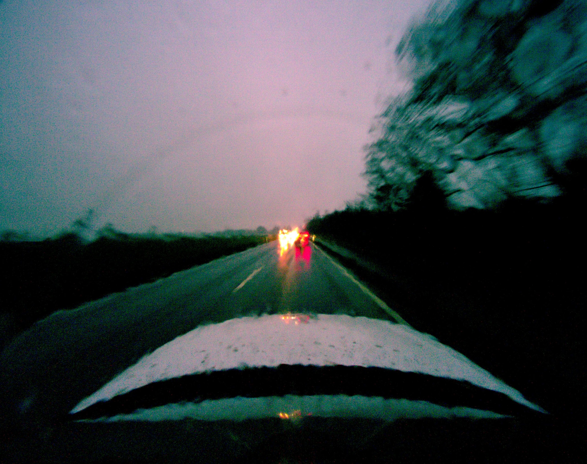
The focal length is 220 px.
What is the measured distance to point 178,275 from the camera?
9238mm

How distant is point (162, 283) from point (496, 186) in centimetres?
1550

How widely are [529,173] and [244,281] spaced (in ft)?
52.3

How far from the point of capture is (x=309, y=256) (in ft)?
83.1

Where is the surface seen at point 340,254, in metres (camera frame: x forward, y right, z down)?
(14.46, 2.84, 1.58)

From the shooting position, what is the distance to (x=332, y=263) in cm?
1087

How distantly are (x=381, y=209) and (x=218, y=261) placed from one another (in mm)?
18846

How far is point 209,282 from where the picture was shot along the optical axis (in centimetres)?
688

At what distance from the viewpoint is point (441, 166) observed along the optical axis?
8.39 m

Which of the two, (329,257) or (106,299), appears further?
(329,257)

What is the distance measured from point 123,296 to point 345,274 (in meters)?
7.01

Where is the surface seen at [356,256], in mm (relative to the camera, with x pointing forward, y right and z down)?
(14516, 3868, 1671)

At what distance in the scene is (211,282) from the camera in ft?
23.0

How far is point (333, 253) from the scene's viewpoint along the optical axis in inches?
615

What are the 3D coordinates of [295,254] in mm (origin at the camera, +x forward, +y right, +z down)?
(25412, -231, 2703)

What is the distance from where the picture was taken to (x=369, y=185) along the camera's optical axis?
47.7 ft

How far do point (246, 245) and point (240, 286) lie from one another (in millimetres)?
20756

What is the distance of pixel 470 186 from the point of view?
34.3 feet

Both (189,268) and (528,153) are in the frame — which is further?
(189,268)

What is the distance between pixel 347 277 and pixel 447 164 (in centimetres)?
540

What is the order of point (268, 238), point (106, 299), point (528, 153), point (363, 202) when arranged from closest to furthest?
point (106, 299), point (528, 153), point (363, 202), point (268, 238)

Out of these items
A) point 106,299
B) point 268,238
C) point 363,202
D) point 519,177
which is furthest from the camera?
point 268,238

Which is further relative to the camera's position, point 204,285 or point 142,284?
point 142,284
